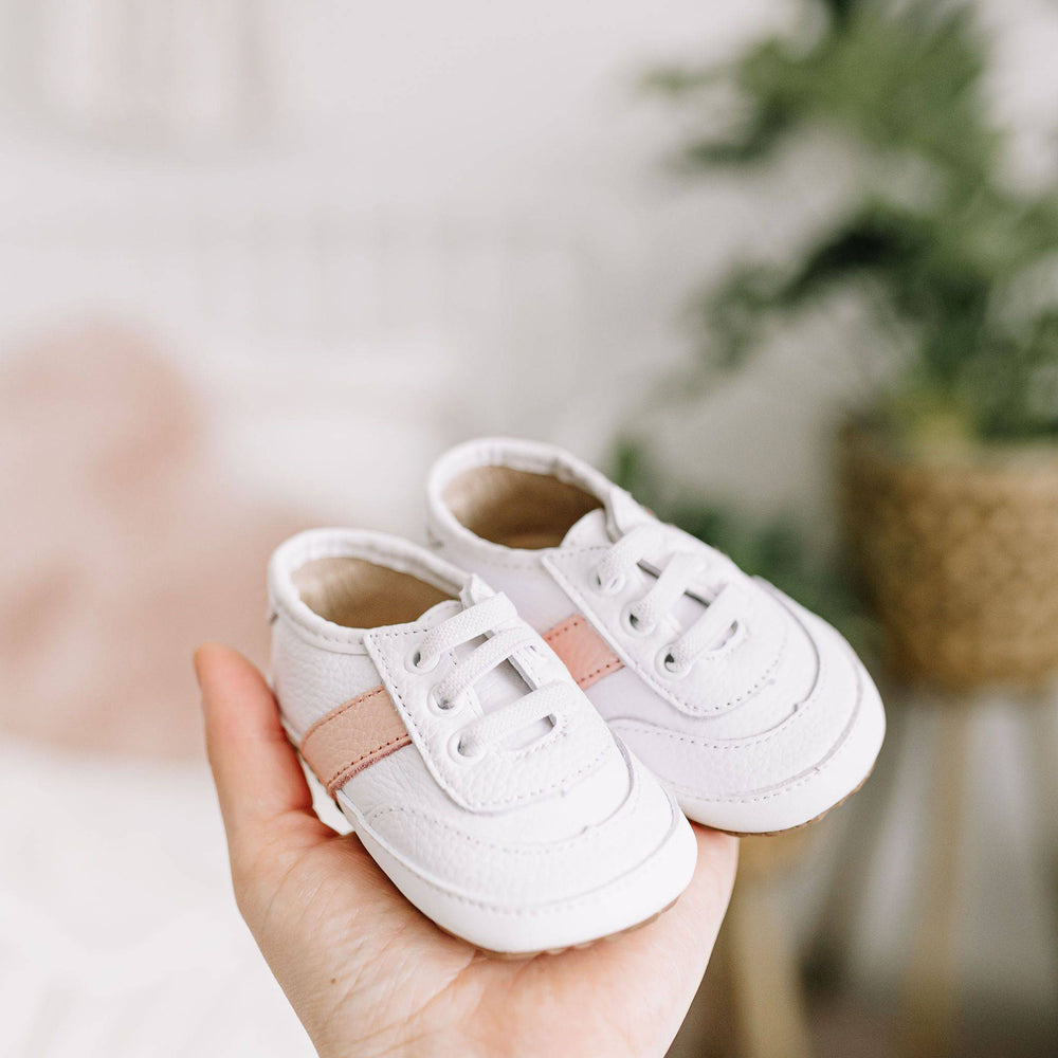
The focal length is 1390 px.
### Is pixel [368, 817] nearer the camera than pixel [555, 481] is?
Yep

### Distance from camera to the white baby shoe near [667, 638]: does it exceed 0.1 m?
Yep

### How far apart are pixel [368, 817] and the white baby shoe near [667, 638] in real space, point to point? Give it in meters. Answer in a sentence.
Taking depth into account, pixel [368, 817] and the white baby shoe near [667, 638] are 0.070 m apart.

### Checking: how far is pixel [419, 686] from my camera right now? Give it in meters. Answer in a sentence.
Pixel [419, 686] sits 0.270 m from the camera.

